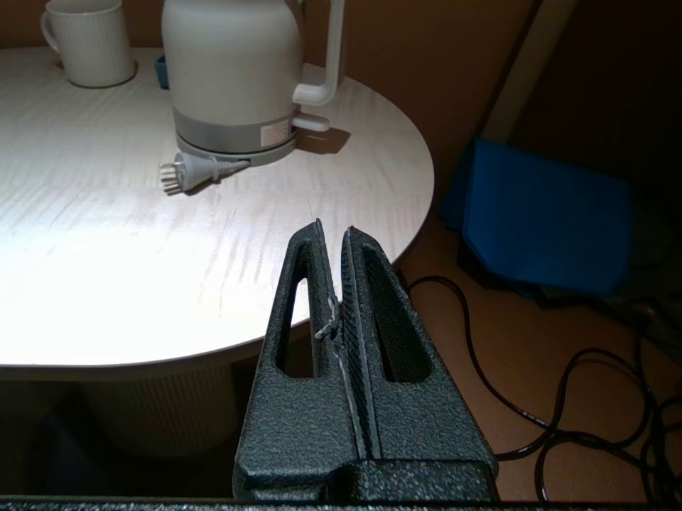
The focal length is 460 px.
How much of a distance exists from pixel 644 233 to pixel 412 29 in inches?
21.58

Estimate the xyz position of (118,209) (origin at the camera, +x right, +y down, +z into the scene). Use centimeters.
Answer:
(-20.6, -4.3, 40.6)

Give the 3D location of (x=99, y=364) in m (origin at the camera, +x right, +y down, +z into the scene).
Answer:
(-0.160, 0.072, 0.288)

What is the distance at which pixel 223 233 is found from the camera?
1.293 feet

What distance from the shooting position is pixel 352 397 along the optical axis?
3.18 inches

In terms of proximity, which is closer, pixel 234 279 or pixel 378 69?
pixel 234 279

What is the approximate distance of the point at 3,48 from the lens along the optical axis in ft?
2.244

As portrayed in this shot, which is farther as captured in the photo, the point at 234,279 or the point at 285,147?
the point at 285,147

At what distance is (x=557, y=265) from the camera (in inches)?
30.69

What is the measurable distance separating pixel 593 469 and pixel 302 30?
63.3 centimetres

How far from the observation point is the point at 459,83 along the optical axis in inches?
32.72

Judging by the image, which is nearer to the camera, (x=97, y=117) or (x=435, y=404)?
(x=435, y=404)

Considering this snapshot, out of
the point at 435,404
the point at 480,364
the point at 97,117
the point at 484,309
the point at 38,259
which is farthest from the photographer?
the point at 484,309

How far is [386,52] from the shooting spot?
77.7cm

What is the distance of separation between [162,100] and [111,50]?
0.309 ft

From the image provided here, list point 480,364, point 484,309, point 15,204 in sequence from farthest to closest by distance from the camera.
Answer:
point 484,309 > point 480,364 > point 15,204

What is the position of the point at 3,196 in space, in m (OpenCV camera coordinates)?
(-0.323, -0.057, 0.408)

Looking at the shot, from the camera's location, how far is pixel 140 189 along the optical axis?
1.414 feet

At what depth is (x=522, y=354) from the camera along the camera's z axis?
719 millimetres

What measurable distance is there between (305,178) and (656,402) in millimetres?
615

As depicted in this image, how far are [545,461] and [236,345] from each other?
49.1 centimetres

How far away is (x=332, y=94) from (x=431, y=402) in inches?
16.28

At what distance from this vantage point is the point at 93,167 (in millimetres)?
453
